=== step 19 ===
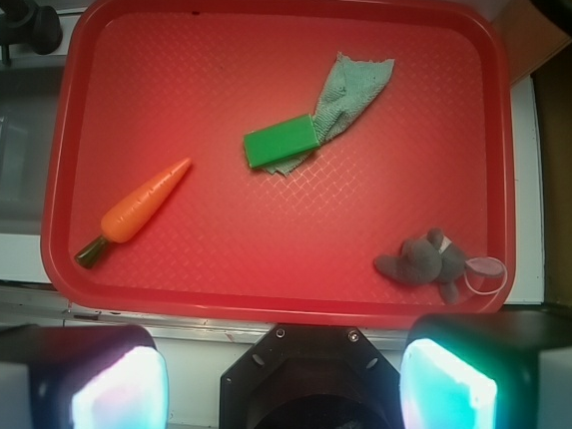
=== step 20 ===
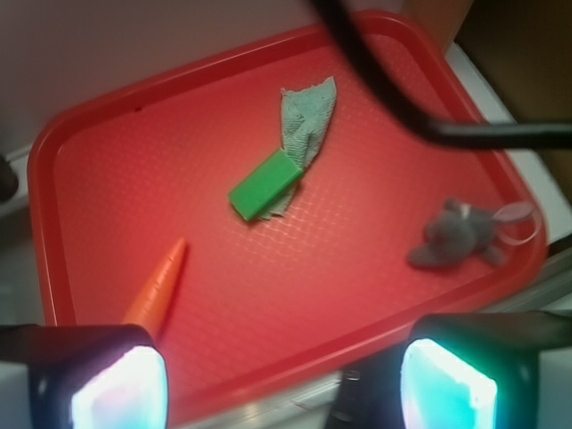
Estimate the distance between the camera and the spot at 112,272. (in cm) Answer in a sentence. The camera depth at the spot at 112,272 is 28.2 cm.
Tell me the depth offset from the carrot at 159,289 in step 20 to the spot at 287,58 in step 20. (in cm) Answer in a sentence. The spot at 287,58 in step 20 is more remote from the camera than the carrot at 159,289 in step 20 by 7.8 cm.
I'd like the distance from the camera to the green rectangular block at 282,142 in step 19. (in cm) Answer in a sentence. By my estimate, the green rectangular block at 282,142 in step 19 is 28.9 cm from the camera.
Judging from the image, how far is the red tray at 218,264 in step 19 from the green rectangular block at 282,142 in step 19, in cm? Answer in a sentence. The red tray at 218,264 in step 19 and the green rectangular block at 282,142 in step 19 are 12.2 cm apart.
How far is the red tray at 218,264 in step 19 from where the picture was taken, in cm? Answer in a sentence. The depth of the red tray at 218,264 in step 19 is 29.2 cm.
